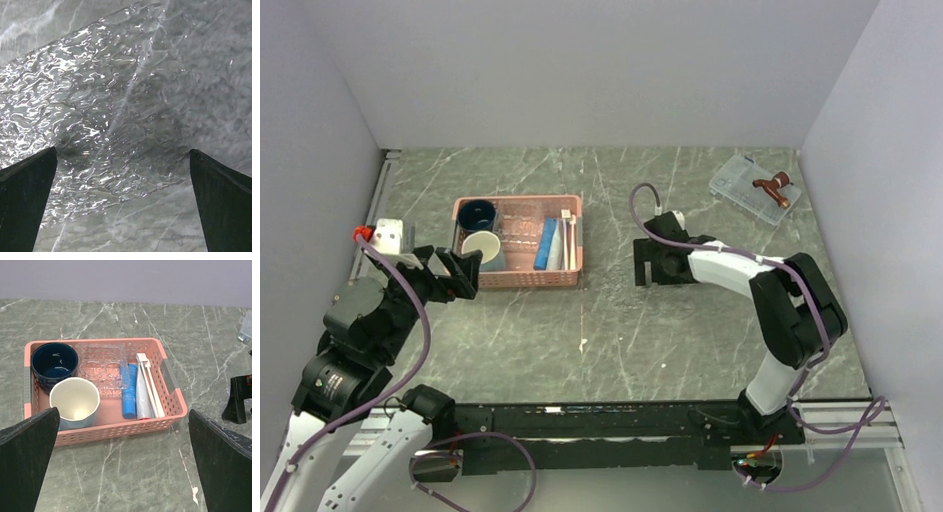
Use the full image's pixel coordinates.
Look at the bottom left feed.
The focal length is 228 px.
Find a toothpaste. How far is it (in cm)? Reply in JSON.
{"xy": [129, 391], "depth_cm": 50.7}
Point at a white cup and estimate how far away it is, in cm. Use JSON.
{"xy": [74, 404], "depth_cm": 39.8}
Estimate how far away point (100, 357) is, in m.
0.525
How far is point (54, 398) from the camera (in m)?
0.375
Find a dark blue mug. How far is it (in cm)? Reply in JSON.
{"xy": [54, 362], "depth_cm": 48.3}
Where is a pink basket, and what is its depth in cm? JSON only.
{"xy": [175, 397], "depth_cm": 47.2}
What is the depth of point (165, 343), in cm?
66.3
